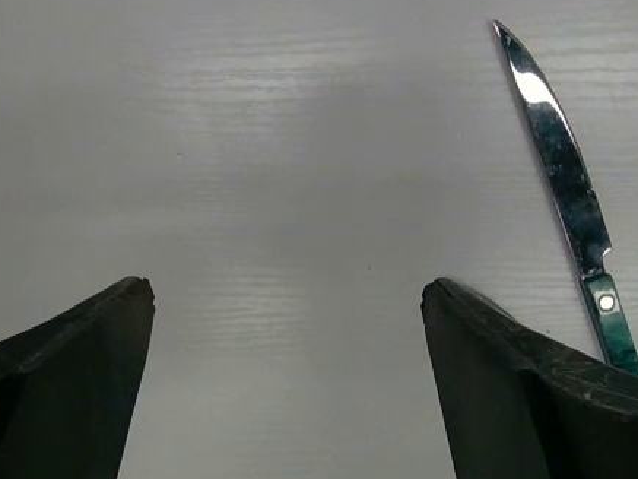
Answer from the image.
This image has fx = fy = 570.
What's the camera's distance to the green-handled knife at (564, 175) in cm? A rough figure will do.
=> 25 centimetres
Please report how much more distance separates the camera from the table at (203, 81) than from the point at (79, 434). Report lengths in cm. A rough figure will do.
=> 14 centimetres
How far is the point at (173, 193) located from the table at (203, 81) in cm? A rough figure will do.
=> 5 centimetres
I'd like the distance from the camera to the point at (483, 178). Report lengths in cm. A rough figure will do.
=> 25 centimetres
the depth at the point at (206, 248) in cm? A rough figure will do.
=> 26 centimetres
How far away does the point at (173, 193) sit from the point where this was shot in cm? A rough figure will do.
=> 25 centimetres
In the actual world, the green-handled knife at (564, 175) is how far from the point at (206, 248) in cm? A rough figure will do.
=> 16 centimetres
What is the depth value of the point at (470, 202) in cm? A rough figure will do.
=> 25 centimetres
